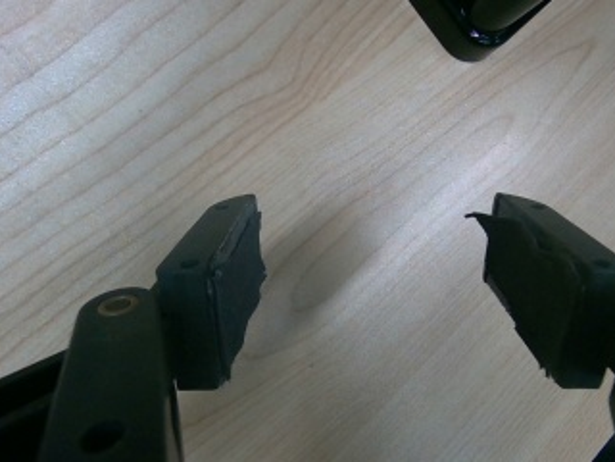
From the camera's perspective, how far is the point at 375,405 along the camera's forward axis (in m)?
0.140

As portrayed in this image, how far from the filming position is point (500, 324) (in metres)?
0.147

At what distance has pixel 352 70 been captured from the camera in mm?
137

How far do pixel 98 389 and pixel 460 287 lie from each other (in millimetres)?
120

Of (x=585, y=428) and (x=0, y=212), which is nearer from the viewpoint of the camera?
(x=0, y=212)

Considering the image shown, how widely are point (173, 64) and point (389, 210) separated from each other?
81mm

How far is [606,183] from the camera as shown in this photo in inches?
6.11

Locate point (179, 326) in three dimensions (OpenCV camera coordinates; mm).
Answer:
(-22, 17, 76)

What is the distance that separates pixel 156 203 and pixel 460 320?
0.108m

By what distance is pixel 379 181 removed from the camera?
13.9 cm

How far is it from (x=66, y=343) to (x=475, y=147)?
0.474 ft

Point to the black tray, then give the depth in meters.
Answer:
(479, 22), 0.130 meters

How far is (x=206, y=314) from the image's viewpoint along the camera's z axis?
7.5cm

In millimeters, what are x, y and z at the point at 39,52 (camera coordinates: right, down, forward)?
(-75, -50, 123)

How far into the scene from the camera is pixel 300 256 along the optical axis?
0.135m

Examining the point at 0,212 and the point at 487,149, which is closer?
the point at 0,212

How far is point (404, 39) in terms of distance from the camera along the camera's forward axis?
0.460 ft
